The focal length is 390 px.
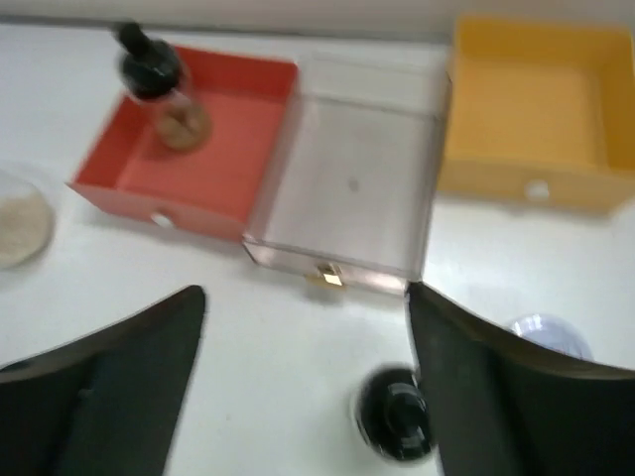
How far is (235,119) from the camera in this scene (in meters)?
0.463

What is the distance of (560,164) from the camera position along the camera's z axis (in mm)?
417

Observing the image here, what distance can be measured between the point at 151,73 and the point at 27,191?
21.7 cm

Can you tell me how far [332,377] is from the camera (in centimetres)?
35.0

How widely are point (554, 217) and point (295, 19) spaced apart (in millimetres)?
399

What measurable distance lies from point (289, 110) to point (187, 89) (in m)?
0.108

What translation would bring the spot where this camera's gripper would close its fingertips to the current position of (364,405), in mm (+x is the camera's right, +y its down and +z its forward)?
(33, 81, 90)

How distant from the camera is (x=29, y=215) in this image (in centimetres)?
42.7

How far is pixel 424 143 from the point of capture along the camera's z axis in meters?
0.438

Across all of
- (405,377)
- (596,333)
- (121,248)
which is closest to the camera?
(405,377)

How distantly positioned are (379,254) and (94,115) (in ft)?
1.263

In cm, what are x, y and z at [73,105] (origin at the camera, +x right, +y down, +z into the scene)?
(-30.7, -16.9, 48.5)

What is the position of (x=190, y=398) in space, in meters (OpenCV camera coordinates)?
(-0.115, 0.141, 0.348)

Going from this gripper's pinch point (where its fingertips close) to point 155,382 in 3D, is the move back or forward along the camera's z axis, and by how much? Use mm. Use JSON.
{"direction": "back", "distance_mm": 44}

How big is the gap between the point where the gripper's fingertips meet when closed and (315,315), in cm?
22.8

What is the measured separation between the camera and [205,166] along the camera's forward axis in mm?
440

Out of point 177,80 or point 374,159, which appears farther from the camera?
point 374,159

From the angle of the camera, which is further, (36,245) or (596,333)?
(36,245)

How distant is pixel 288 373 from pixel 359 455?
90mm

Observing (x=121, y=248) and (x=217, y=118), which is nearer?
(x=121, y=248)

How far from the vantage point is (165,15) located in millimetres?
529

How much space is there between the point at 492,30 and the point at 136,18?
1.525 ft

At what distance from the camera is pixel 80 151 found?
0.458 m

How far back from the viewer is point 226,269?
0.393 meters

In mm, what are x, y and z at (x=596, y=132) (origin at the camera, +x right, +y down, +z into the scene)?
(305, -119, 426)

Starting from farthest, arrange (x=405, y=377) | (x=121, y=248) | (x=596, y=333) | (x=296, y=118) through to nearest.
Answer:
(x=296, y=118)
(x=121, y=248)
(x=596, y=333)
(x=405, y=377)

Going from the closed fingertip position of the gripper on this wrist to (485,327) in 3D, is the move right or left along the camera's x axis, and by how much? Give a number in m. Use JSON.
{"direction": "right", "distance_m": 0.047}
